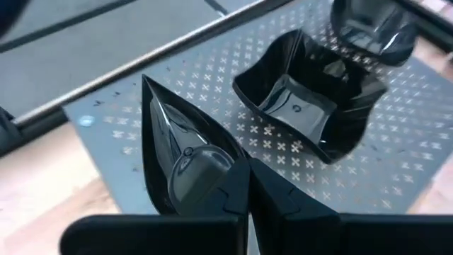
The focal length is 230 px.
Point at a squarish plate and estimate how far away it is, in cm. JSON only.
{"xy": [307, 106], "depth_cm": 19.2}
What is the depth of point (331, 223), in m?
0.037
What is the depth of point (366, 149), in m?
0.185
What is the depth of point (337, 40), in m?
0.230
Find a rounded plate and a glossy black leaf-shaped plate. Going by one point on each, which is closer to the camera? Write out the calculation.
Rounded plate: pixel (371, 28), depth: about 23.5 cm
Glossy black leaf-shaped plate: pixel (177, 153), depth: about 12.7 cm
Depths: 12.7 < 23.5
Answer: glossy black leaf-shaped plate
